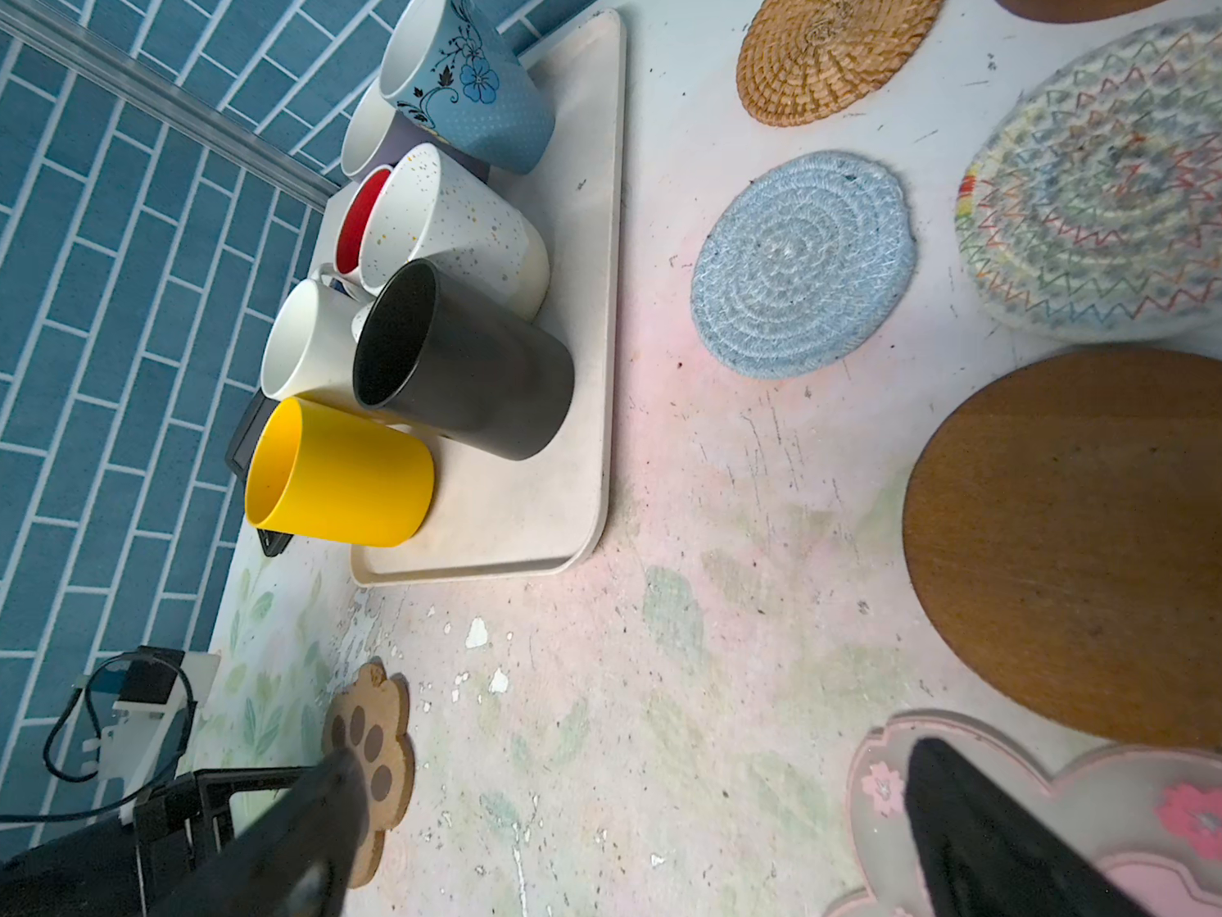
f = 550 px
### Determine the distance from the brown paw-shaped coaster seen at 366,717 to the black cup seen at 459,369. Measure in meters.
It's about 0.265 meters.

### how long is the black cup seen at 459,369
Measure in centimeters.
My estimate is 12.6 centimeters.

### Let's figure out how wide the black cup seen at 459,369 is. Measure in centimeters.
I'd put it at 7.1 centimeters.

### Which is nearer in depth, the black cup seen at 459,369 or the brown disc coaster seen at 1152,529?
the brown disc coaster

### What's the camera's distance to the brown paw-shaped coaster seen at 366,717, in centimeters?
The depth is 39.5 centimeters.

